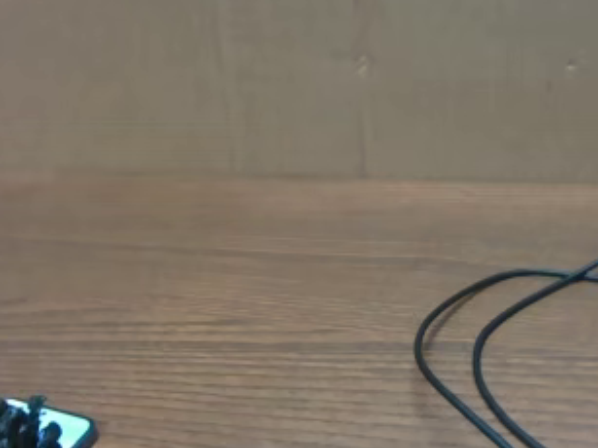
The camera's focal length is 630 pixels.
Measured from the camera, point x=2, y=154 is 80.2 cm away.
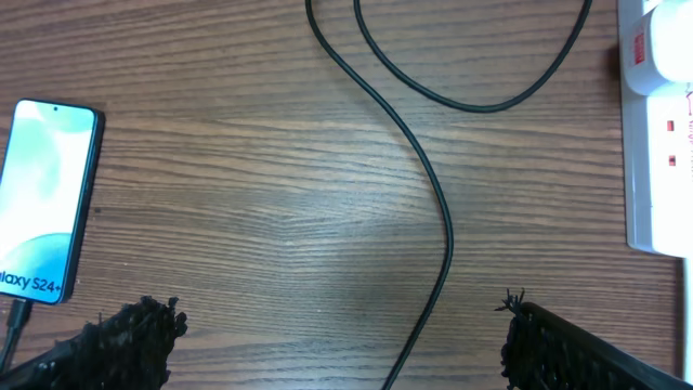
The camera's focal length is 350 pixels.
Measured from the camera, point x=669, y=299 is 23.7 cm away.
